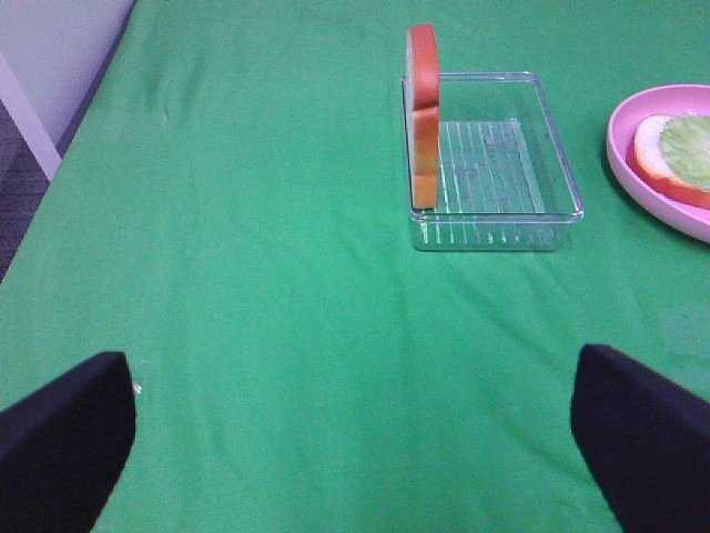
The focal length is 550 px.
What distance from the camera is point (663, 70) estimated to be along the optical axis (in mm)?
627

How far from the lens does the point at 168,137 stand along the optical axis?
1.828 feet

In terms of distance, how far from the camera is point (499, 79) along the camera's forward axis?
54.5 centimetres

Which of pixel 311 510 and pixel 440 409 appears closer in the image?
pixel 311 510

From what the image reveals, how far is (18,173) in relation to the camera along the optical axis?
1466 millimetres

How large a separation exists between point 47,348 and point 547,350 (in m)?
0.365

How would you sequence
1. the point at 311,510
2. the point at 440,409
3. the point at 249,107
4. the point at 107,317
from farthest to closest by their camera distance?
the point at 249,107 > the point at 107,317 > the point at 440,409 > the point at 311,510

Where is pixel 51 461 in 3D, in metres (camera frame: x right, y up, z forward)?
(-0.049, -0.036, 0.090)

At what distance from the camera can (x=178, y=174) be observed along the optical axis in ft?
1.714

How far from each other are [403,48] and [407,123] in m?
0.236

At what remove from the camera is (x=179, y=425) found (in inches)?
14.43

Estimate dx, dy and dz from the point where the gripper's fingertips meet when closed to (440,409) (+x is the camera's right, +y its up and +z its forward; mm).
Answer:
(60, -81, 252)

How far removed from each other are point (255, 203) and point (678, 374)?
358 mm

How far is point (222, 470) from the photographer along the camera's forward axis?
34.8cm

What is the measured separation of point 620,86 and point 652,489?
0.608 metres

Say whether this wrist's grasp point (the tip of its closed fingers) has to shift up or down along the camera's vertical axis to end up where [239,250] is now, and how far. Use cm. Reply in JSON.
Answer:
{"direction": "up", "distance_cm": 2.5}

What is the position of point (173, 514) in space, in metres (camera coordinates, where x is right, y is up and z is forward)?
(-0.108, -0.164, 0.332)

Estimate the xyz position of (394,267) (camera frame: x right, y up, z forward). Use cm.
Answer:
(3.4, -2.0, 45.0)

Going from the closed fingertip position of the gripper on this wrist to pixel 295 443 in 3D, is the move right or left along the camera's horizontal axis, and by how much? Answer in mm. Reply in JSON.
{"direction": "left", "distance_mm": 37}

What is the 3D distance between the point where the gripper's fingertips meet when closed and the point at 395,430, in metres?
0.261

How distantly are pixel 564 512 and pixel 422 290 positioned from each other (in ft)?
0.578

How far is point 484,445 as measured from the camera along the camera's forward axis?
1.170ft

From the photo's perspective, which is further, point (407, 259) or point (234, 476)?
point (407, 259)

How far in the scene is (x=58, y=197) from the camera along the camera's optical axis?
1.651 ft

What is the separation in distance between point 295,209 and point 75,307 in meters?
0.193

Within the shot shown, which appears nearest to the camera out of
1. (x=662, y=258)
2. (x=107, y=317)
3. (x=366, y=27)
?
(x=107, y=317)

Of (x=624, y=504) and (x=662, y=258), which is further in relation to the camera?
(x=662, y=258)
